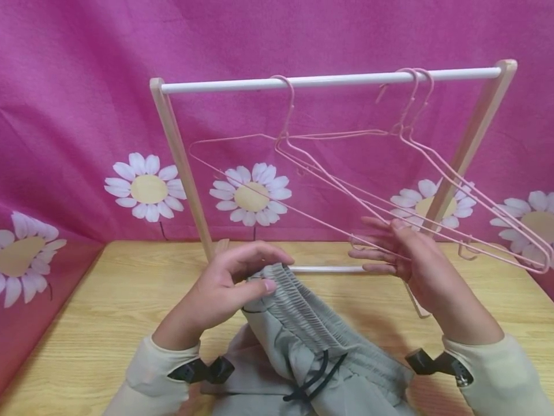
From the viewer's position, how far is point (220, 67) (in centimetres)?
47.9

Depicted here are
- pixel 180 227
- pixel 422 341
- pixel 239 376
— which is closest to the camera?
pixel 239 376

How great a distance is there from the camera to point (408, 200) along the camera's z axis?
645 mm

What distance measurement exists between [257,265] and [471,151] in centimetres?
35.3

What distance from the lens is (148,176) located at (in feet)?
1.982

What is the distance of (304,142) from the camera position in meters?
0.582

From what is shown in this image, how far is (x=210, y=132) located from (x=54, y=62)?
0.265m

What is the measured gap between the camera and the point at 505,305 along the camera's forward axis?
1.990 feet

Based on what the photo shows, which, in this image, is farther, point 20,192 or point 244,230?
point 244,230

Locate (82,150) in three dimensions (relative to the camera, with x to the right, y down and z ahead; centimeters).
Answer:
(-36.5, -12.0, 51.7)

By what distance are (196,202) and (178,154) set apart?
10.8 centimetres

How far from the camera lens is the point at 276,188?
65.0cm

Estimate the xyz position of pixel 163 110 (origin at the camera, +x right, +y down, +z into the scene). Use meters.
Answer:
(-0.151, -0.144, 0.376)

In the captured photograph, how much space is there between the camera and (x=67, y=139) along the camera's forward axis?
0.494m

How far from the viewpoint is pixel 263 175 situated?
24.88 inches

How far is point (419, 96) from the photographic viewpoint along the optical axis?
1.231 ft

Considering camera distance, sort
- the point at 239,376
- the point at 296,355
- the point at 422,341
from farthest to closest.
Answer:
the point at 422,341, the point at 239,376, the point at 296,355

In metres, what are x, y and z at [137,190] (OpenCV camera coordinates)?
(-0.305, -0.041, 0.607)

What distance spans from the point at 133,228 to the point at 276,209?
0.360 m

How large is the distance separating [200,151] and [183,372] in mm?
420

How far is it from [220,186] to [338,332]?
0.388 m

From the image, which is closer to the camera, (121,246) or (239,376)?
(239,376)
